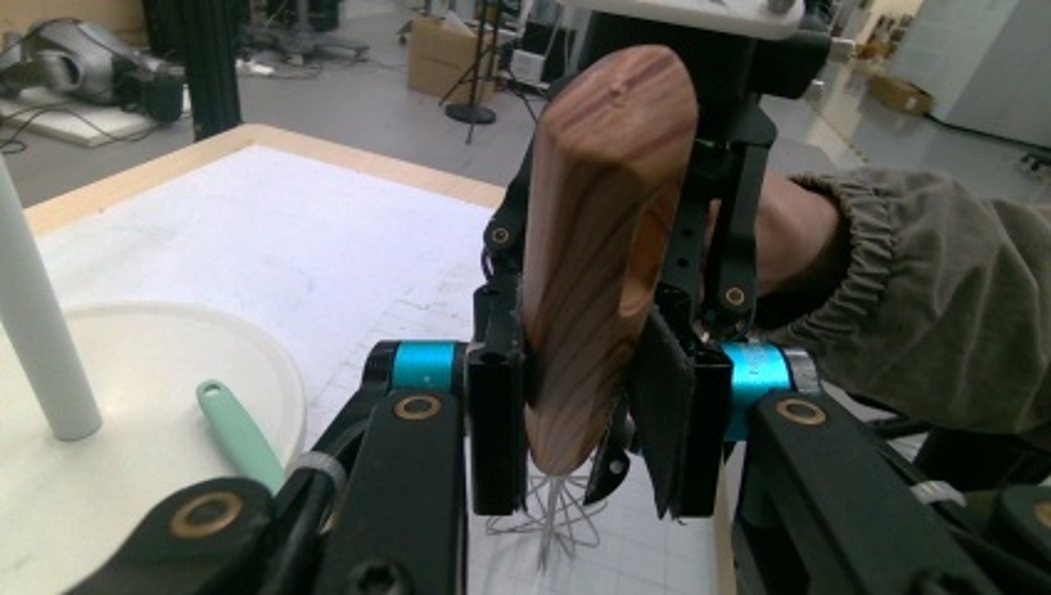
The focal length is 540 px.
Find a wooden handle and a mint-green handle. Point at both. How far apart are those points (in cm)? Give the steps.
Wooden handle: pixel (618, 122), depth ≈ 6.6 cm
Mint-green handle: pixel (241, 440), depth ≈ 26.2 cm
Offset in the image plane ≈ 17.6 cm
Depth offset = 26.2 - 6.6 = 19.6 cm
Distance = √(offset in the image plane² + depth offset²) = √(17.6² + 19.6²) = 26.3 cm
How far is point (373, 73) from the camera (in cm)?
297.4
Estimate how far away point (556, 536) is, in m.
0.277
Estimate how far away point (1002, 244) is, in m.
0.234
